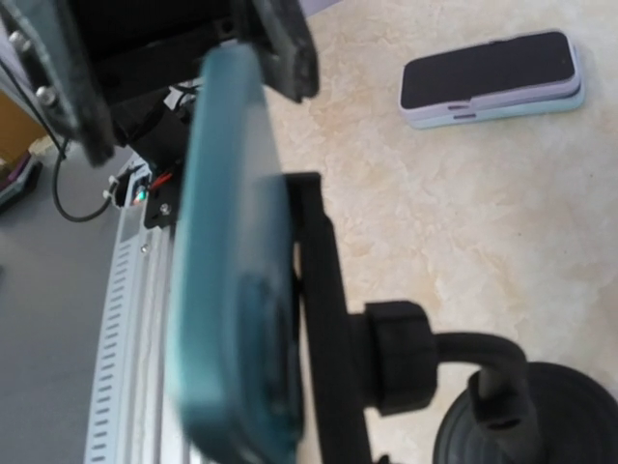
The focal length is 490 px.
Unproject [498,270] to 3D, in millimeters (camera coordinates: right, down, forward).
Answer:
(130, 25, 317)

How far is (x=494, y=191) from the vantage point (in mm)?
350

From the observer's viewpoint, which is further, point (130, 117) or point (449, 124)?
point (130, 117)

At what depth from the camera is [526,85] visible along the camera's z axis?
1.168 feet

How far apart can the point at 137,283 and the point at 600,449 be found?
1.379 feet

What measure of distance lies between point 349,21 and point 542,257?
393 mm

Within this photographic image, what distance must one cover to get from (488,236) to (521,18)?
0.816 ft

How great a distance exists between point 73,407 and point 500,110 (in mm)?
466

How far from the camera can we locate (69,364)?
0.467 metres

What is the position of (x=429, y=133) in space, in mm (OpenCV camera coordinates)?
(107, -85, 412)

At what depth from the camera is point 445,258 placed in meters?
0.342

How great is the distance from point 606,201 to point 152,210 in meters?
0.432

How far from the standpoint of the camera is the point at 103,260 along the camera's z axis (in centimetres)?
53.5

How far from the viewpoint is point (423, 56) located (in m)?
0.430

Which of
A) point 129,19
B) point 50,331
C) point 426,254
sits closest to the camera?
point 129,19

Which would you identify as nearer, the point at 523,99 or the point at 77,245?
the point at 523,99

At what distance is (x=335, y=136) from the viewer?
0.465 m

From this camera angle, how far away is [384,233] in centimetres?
37.8

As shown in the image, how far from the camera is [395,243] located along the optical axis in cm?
36.9

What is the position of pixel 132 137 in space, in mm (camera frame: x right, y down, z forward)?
(-179, -99, 493)

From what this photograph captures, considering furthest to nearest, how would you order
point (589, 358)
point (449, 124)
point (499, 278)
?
1. point (449, 124)
2. point (499, 278)
3. point (589, 358)

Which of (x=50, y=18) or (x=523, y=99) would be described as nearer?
(x=50, y=18)

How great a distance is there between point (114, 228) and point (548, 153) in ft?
1.522
